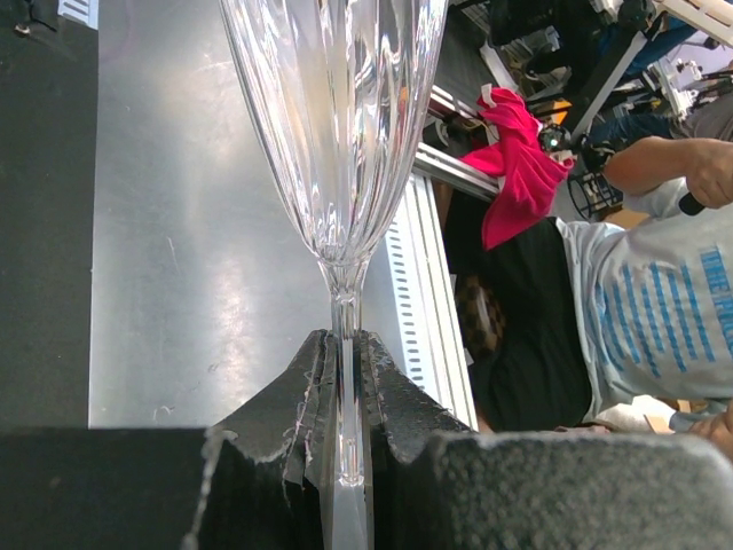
Guess how far point <409, 210> is from the lens. (Unit: centimeters) Answer: 66.0
Looking at this photo, is point <420, 85> or point <37, 50> farther from where the picture was taken? Answer: point <37, 50>
Camera-wise, point <313, 67> or point <529, 283>, which is closer? Answer: point <313, 67>
Checking: how far is point <313, 67> from point <409, 210> in centimeters? Answer: 56.8
